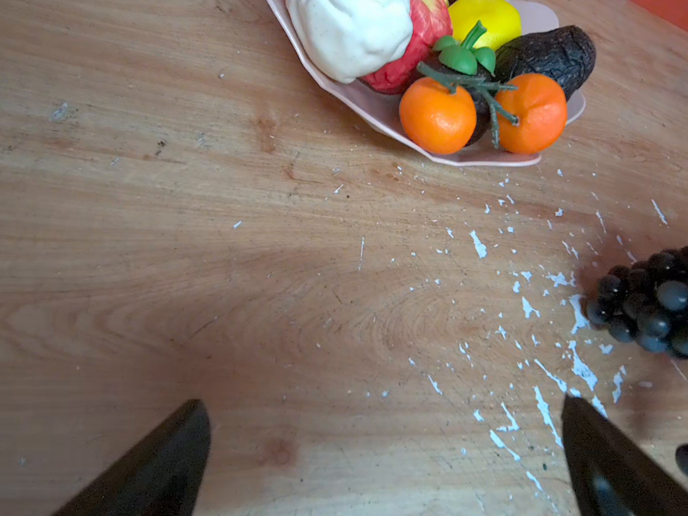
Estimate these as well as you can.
**you're the gripper. is the grapes @ (683, 302) less than 10 centimeters from your fingertips? (yes/no)**
no

